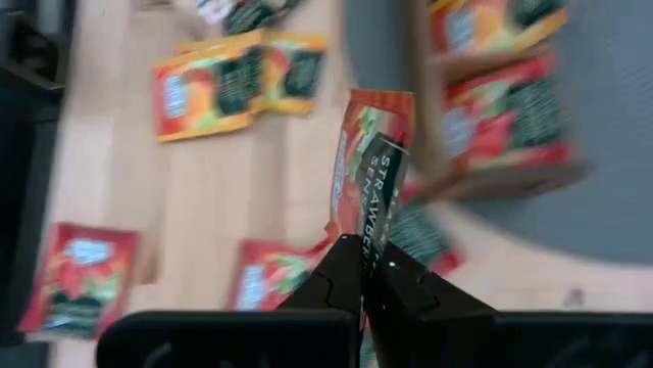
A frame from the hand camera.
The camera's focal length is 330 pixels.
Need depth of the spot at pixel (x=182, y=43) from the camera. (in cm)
27.2 centimeters
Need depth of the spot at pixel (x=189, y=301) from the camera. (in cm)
22.7 centimeters
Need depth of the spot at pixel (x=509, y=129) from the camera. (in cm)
19.7 centimeters
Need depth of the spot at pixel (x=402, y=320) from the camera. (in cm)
6.6 centimeters
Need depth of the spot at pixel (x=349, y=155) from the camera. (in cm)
12.1 centimeters
